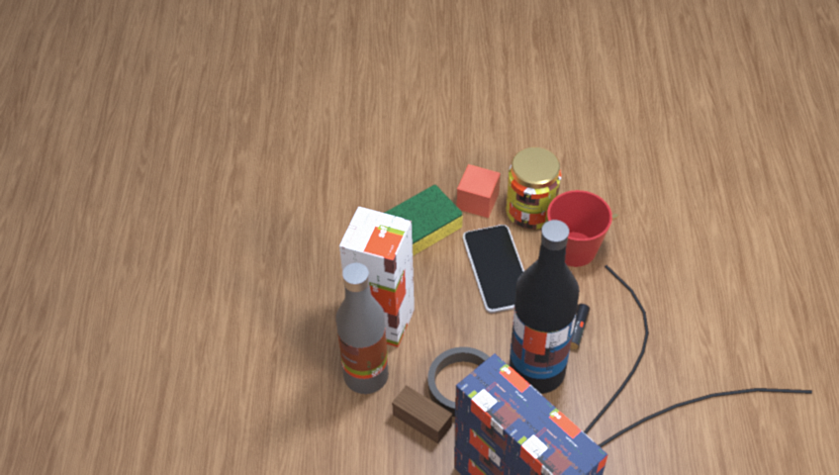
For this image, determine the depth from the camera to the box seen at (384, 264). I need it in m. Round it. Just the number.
1.4
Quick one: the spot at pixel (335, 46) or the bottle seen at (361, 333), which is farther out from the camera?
spot at pixel (335, 46)
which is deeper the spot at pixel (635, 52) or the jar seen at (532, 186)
spot at pixel (635, 52)
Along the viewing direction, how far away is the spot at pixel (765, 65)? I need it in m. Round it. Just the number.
1.8
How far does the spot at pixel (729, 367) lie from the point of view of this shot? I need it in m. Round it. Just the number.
1.5
